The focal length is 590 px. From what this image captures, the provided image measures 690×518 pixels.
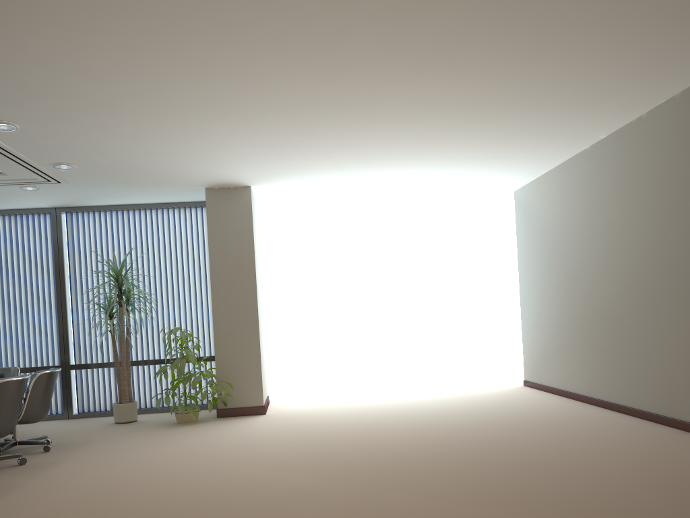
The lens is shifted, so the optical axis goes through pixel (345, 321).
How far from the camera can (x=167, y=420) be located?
789cm

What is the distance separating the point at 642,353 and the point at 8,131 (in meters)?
6.37

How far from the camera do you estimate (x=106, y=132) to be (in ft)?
17.9

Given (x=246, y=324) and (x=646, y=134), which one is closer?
(x=646, y=134)

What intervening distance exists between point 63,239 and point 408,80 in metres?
6.03

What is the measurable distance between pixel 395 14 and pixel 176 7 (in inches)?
50.9

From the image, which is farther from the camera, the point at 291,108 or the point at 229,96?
the point at 291,108

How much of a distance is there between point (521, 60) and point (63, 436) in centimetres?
636

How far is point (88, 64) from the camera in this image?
4052 millimetres

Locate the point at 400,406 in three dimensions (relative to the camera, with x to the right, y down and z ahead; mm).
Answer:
(743, 1123, 7942)

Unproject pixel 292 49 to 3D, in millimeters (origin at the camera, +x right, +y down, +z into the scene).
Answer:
(-352, -1839, 4011)

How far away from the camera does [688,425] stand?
5.38 m

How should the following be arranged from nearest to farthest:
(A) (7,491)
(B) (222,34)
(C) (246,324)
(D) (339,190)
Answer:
1. (B) (222,34)
2. (A) (7,491)
3. (C) (246,324)
4. (D) (339,190)

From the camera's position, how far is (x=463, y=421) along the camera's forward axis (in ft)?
21.6

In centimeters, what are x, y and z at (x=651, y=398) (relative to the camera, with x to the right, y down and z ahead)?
(308, 77, 597)

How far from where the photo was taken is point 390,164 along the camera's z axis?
23.7ft

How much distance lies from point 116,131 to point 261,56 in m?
2.02

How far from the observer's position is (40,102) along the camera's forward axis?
183 inches

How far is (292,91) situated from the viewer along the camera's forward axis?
4736 millimetres

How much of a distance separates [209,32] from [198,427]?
4.72 metres

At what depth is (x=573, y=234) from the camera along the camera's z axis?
7427 millimetres

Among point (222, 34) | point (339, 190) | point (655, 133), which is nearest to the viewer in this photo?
point (222, 34)
